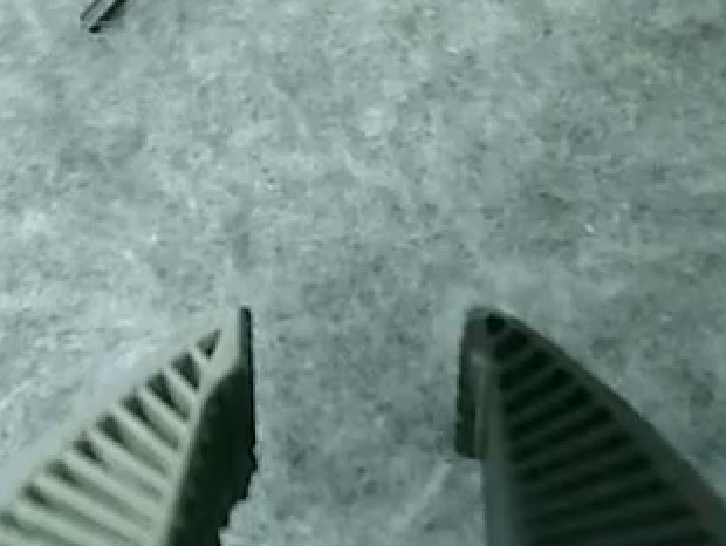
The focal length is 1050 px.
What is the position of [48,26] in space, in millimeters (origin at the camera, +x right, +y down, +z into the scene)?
(-52, -40, 170)

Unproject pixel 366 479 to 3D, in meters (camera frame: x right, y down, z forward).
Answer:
(0.001, 0.028, 0.151)

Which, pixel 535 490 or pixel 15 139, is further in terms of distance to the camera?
pixel 15 139

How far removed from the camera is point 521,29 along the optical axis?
0.16 m

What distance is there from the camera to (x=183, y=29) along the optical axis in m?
0.17

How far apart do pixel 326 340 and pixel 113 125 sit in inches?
1.92

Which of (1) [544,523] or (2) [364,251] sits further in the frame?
(2) [364,251]

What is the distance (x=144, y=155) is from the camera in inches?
6.47

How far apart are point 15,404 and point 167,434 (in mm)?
63

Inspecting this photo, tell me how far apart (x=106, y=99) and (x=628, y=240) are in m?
0.08

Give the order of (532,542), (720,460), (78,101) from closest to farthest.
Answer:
(532,542)
(720,460)
(78,101)

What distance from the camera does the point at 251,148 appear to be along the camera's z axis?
0.16 meters

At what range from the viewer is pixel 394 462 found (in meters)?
0.15

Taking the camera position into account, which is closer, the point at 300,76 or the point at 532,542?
the point at 532,542

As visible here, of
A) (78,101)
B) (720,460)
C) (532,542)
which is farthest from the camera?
(78,101)

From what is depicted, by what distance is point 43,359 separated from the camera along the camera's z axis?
0.526 ft

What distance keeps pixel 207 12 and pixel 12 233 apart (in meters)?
0.05

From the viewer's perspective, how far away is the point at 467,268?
0.15 m

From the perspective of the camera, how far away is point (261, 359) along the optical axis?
156 millimetres

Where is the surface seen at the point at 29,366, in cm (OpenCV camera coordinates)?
(-5.0, 1.4, 16.0)

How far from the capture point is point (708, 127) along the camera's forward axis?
0.506ft

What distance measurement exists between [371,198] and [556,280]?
0.03 m

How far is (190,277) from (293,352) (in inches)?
0.77
